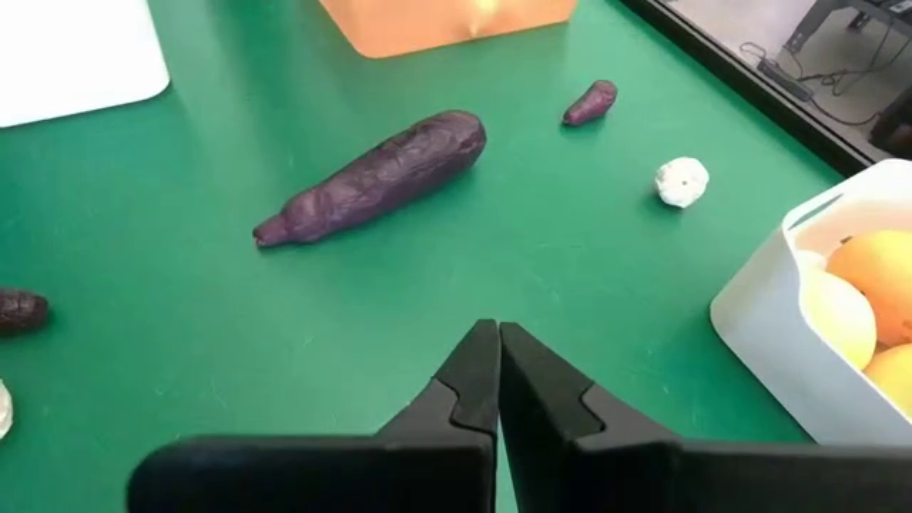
To guard the long dark purple eggplant at (x=432, y=151) against a sideways collision with the small eggplant at (x=590, y=107), on which side of the long dark purple eggplant at (x=432, y=151) should a bumper go, left or right? -> right
If the small eggplant at (x=590, y=107) were packed so it is in the same image column as the long dark purple eggplant at (x=432, y=151), would that mean pushing it left? -> yes
